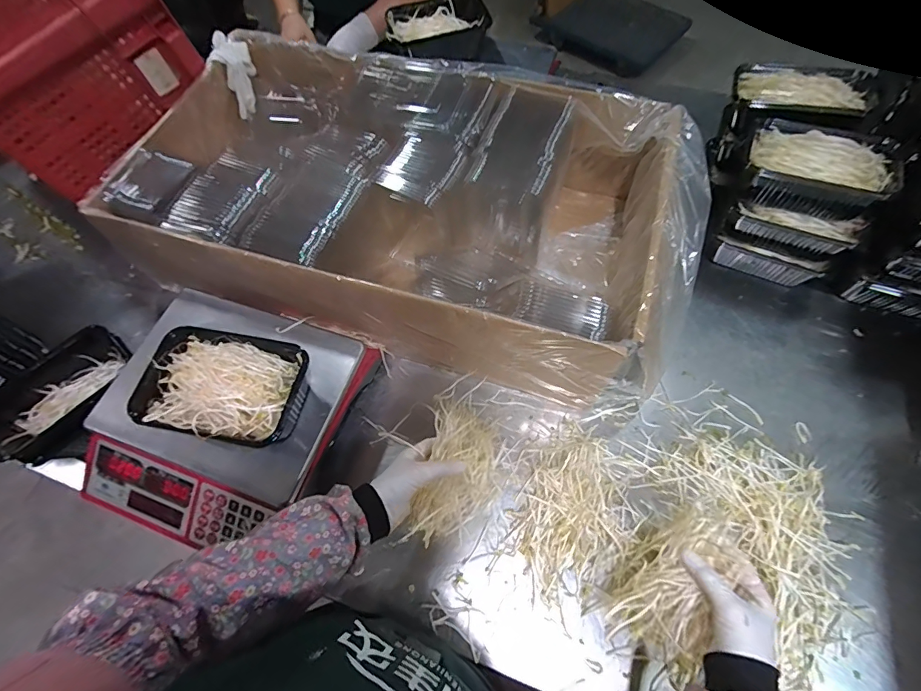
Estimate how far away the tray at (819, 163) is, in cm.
58.8
